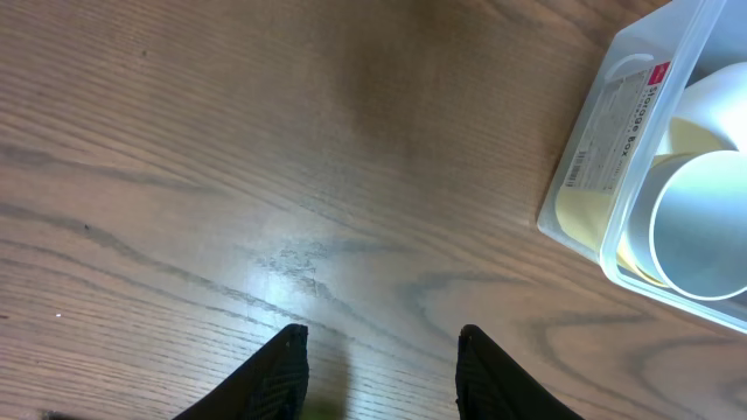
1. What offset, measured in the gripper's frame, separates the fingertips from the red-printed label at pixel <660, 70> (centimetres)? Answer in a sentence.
That's 15.6 centimeters right, 5.2 centimeters up and 14.9 centimeters forward.
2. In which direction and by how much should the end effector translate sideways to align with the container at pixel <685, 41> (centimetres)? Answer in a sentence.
I'd say 15.9 centimeters right.
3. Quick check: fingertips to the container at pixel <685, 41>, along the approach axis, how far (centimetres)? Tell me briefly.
Around 14.1 centimeters to go.
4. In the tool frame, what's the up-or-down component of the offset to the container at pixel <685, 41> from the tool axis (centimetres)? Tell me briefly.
Looks like 6.7 centimeters up.
